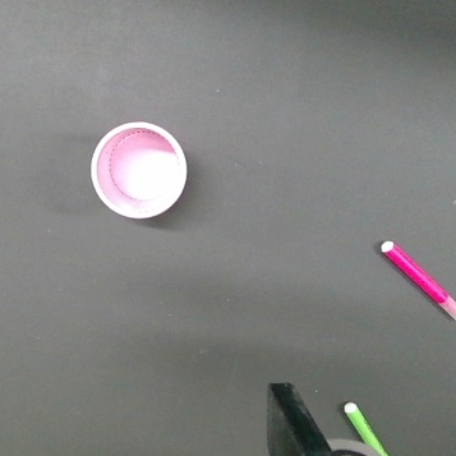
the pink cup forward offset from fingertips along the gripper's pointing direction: 397 millimeters
